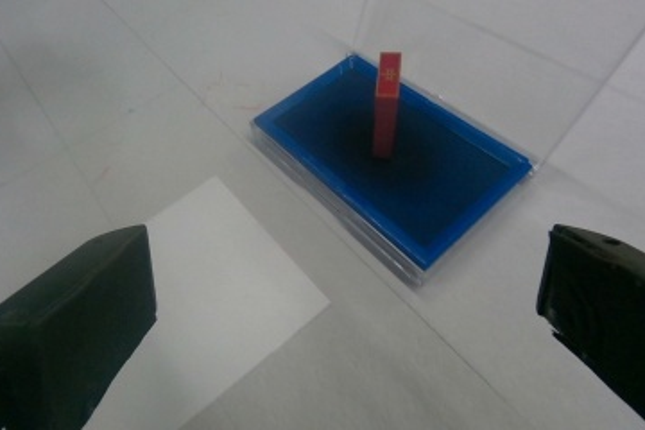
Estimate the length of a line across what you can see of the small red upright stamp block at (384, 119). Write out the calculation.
Actual size ≈ 5.1 cm
Opposite edges: (381, 156), (391, 53)
Size in the image = √((391 − 381)² + (156 − 53)²) = 103 px
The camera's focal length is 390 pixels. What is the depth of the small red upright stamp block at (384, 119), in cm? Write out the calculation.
Depth = focal length × actual size ÷ size in the image = 390 × 5.1 ÷ 103 = 19.3 cm
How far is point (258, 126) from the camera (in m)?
0.231
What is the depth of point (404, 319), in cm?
17.7
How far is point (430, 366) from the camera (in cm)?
16.6
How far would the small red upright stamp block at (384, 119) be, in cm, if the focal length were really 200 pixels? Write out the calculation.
Depth = focal length × actual size ÷ size in the image = 200 × 5.1 ÷ 103 = 9.9 cm
